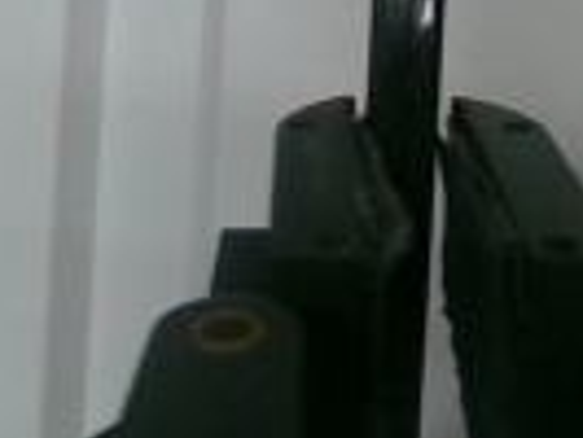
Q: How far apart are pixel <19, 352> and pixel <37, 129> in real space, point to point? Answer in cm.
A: ~3.9 centimetres
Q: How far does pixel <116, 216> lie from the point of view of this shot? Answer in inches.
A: The camera is 6.4 inches from pixel <116, 216>.
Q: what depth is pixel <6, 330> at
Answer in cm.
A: I'd say 16.9 centimetres.
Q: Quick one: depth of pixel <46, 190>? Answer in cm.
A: About 16.4 centimetres from the camera.
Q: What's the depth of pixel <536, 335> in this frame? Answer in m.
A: Depth: 0.073 metres.
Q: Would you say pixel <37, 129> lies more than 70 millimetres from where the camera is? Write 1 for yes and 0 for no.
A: 1
